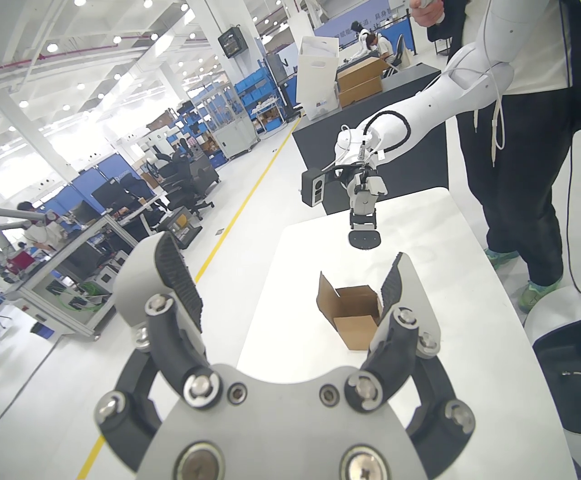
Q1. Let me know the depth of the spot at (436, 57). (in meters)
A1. 4.51 meters

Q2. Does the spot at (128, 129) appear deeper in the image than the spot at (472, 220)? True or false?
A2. true

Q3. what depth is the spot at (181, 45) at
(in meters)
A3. 6.19 meters

